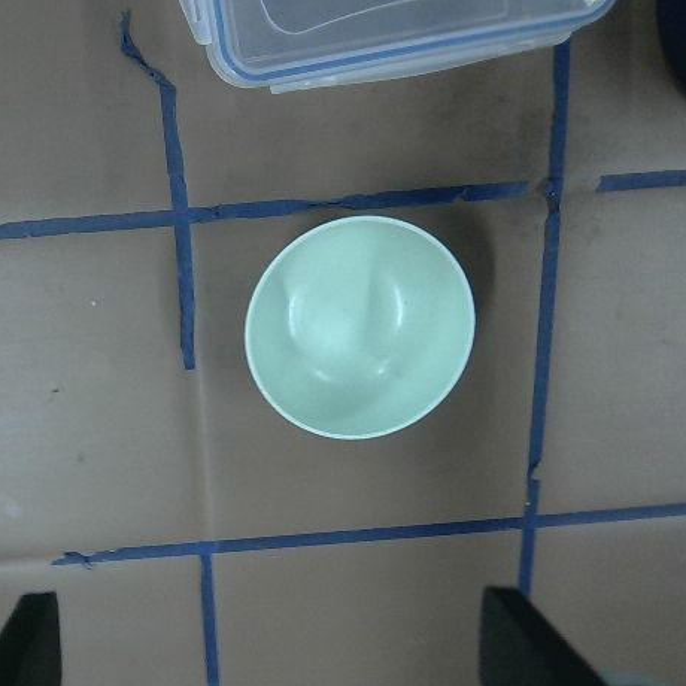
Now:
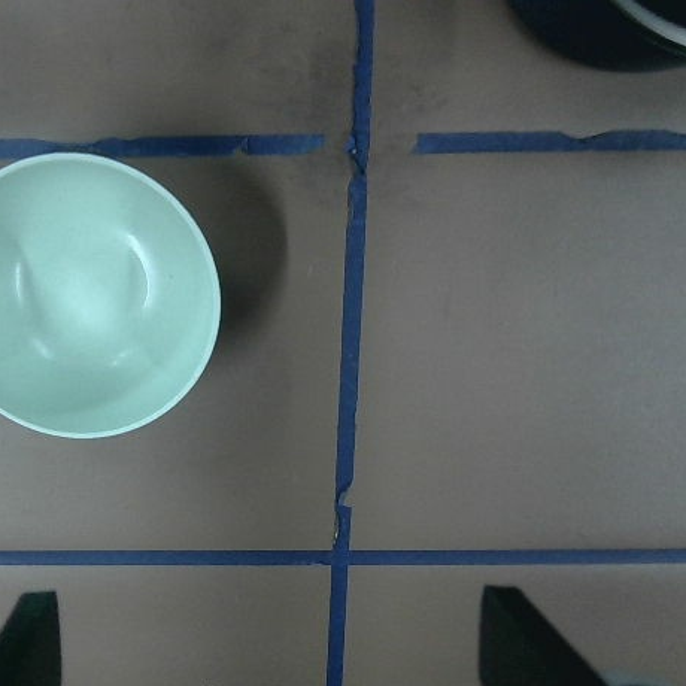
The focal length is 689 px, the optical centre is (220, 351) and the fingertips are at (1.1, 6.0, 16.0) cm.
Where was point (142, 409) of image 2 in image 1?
[402, 413]
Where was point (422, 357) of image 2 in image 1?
[601, 353]
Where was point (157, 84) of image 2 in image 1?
[395, 149]
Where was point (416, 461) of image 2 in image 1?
[594, 438]
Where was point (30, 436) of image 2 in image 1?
[297, 440]
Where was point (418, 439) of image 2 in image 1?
[596, 420]
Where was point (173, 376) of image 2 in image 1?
[422, 385]
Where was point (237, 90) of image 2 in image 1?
[460, 150]
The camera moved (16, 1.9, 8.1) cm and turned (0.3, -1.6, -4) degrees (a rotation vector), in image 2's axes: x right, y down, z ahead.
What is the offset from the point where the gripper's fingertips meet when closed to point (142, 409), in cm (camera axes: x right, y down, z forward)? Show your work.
In image 1: (402, 413)
Lens distortion: small
With the camera's turn undone = (402, 413) rotated by (-0.3, 1.6, 4) degrees = (418, 430)
Disparity in x = 418 - 142 = 276 px
Pixels from centre = 418 - 220 = 198 px
Depth = (focal length * move right - pixels from centre * move ahead) / disparity = (689 * 16 - 198 * 8.1) / 276 = (11024 - 1603.8) / 276 = 9420.2 / 276 = 34.1 cm
Right of the camera = (x - centre x) * depth / focal length = (142 - 220) * 34.1 / 689 = -3.9 cm
Down from the camera = (y - centre y) * depth / focal length = (409 - 351) * 34.1 / 689 = 2.9 cm
Offset = (right, down, depth) - fingertips = (-3.9, 2.9, 34.1) - (1.1, 6.0, 16.0) = (-5.0, -3.1, 18.1) cm
Would the fingertips close on that exact spot? no
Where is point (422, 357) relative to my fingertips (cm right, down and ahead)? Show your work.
In image 1: (601, 353)
Lens distortion: small
With the camera's turn undone = (601, 353) rotated by (-0.3, 1.6, 4) degrees = (625, 384)
Disparity in x = 625 - 422 = 203 px
Pixels from centre = 625 - 220 = 405 px
Depth = (focal length * move right - pixels from centre * move ahead) / disparity = (689 * 16 - 405 * 8.1) / 203 = (11024 - 3280.5) / 203 = 7743.5 / 203 = 38.1 cm
Right of the camera = (x - centre x) * depth / focal length = (422 - 220) * 38.1 / 689 = 11.2 cm
Down from the camera = (y - centre y) * depth / focal length = (357 - 351) * 38.1 / 689 = 0.3 cm
Offset = (right, down, depth) - fingertips = (11.2, 0.3, 38.1) - (1.1, 6.0, 16.0) = (10.1, -5.7, 22.1) cm
Would the fingertips close on that exact spot? no
